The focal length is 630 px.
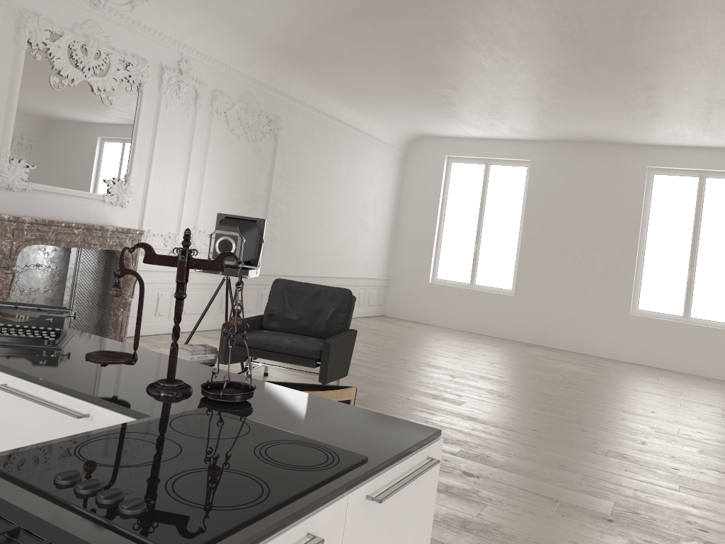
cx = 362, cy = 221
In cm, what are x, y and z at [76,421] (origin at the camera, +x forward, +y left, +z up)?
(172, 78, -55)

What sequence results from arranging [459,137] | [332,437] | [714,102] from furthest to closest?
1. [459,137]
2. [714,102]
3. [332,437]

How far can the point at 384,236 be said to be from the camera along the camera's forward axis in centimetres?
1275

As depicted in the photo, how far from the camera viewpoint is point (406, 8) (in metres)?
6.31

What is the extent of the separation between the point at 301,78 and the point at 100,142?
3.56m

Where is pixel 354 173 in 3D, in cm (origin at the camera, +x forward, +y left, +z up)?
(1138, 15, 87)

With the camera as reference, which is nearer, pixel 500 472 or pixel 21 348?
pixel 21 348

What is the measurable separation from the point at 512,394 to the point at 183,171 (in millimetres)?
4628

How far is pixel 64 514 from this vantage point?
3.37ft

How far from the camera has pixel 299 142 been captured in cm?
975

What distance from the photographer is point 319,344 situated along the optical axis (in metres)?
5.34

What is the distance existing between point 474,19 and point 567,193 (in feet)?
20.1

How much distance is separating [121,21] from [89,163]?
1.54 metres

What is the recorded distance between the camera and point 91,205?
6.53 m

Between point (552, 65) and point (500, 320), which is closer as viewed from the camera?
point (552, 65)

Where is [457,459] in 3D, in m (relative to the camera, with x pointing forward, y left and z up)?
(4.37, -0.66, -1.66)

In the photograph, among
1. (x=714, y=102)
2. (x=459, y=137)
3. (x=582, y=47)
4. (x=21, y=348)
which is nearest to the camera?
(x=21, y=348)

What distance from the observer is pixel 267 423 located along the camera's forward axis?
1.66 m

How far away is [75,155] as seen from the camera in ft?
20.7

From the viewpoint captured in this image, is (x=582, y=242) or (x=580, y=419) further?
(x=582, y=242)

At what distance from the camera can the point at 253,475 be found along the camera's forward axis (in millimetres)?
1278

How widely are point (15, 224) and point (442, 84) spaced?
19.1ft

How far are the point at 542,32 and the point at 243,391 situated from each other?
566cm
